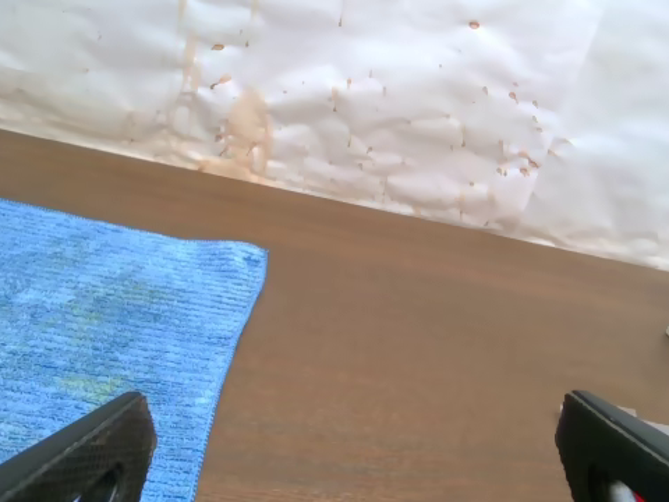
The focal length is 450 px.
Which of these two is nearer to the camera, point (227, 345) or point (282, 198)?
point (227, 345)

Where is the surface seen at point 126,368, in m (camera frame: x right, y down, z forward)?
(-0.139, 0.078, 0.303)

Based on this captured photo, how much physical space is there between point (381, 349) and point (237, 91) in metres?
0.375

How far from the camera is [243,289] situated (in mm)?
399

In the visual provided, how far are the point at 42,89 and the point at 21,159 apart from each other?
0.107 m

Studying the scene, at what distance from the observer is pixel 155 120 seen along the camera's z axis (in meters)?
0.586

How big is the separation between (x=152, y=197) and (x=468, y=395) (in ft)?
1.293

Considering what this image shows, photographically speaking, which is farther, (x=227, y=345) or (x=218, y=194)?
(x=218, y=194)

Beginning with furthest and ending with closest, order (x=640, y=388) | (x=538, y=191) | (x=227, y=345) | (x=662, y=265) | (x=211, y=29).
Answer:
(x=662, y=265)
(x=538, y=191)
(x=211, y=29)
(x=640, y=388)
(x=227, y=345)

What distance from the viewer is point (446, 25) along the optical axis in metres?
0.527

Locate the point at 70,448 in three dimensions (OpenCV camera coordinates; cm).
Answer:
(-4.4, 3.3, 7.6)

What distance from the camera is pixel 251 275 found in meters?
0.417

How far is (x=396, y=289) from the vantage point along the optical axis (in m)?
0.458

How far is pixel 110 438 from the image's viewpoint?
0.282ft

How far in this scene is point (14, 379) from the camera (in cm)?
27.7

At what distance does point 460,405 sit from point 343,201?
349 millimetres

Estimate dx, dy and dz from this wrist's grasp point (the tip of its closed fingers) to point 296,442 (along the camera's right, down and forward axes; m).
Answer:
(-0.026, 0.084, 0.187)

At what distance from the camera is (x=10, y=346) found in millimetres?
299

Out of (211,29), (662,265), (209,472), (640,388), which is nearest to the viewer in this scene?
(209,472)

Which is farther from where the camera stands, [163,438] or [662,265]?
[662,265]

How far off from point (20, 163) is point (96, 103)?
12.0 cm

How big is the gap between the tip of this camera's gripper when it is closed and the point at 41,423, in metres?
0.242

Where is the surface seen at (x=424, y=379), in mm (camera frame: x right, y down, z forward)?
(71, 102, 355)

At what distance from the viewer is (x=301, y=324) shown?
38.1cm

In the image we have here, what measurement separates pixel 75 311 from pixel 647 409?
1.545 ft

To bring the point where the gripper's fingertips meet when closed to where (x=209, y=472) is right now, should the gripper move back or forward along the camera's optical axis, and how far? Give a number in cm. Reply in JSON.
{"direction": "forward", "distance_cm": 15.9}

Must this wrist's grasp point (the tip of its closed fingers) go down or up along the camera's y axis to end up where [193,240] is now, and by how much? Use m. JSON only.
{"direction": "up", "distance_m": 0.046}
